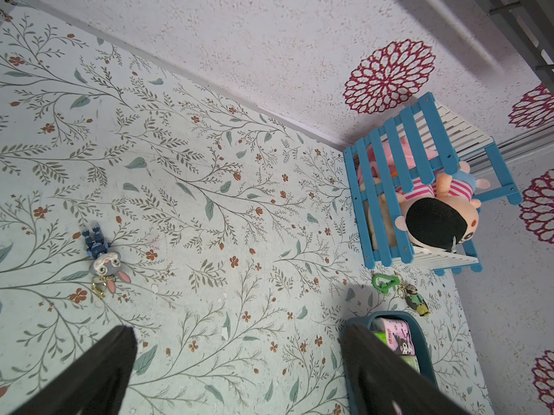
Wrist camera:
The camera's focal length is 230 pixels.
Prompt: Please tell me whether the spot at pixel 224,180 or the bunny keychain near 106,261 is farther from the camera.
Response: the spot at pixel 224,180

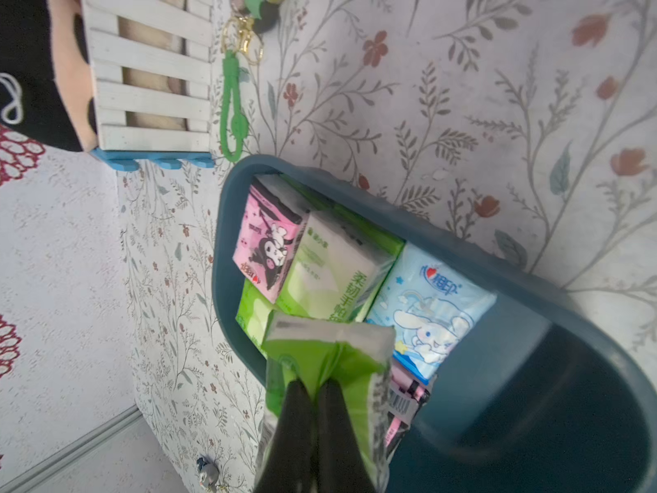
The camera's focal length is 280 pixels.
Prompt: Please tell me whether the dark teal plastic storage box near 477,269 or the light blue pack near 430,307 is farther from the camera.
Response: the light blue pack

